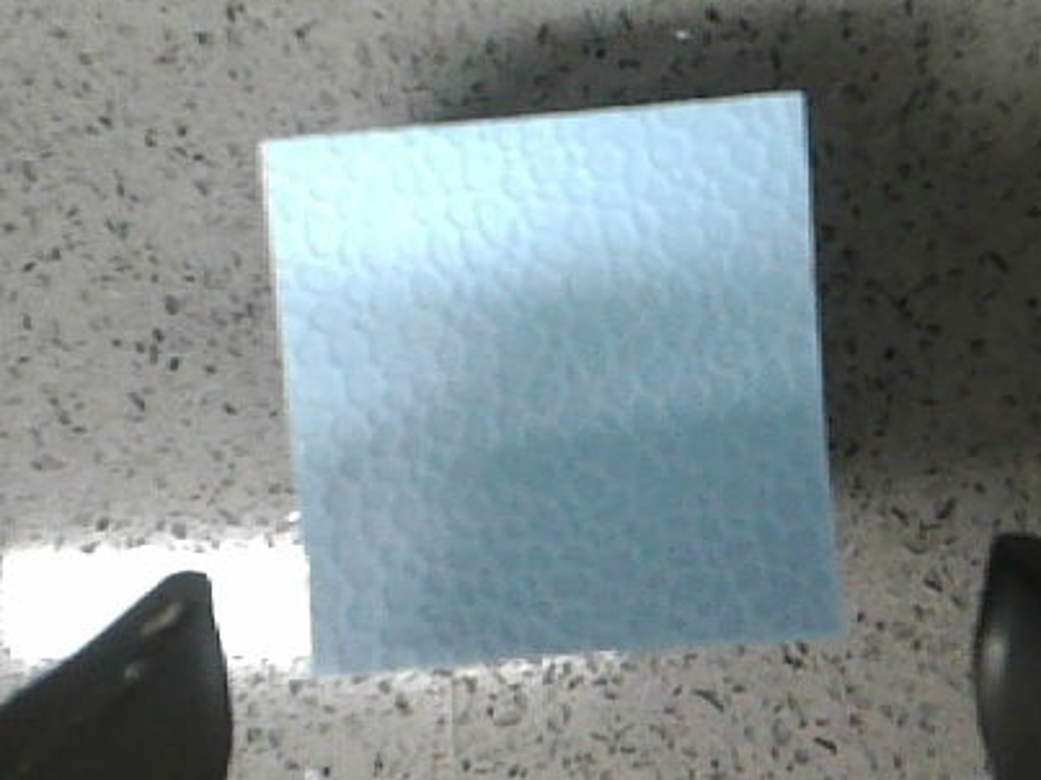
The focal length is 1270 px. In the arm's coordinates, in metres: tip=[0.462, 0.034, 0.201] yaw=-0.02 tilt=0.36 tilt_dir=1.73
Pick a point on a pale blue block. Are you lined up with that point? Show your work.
Pale blue block: at (554, 386)
Spot straight below the gripper: (637, 588)
Gap right in the picture ~ -0.009 m
Gap up in the picture ~ 0.023 m
Picture right, in the arm's axes = (cos(yaw), sin(yaw)) = (cos(-0.02), sin(-0.02)) = (1.000, -0.020)
Picture up, in the arm's axes = (-sin(yaw), cos(yaw)) = (0.020, 1.000)
Move = gap right * picture right + gap up * picture up = -0.009 * (1.000, -0.020) + 0.023 * (0.020, 1.000) = (-0.009, 0.023) m
New position = tip + move = (0.462, 0.034) + (-0.009, 0.023) = (0.453, 0.057) m
Length of the move = sqrt((-0.009)**2 + 0.023**2) = 0.025 m
Lined up (within 0.02 m)? 0.025 >= 0.02, so no
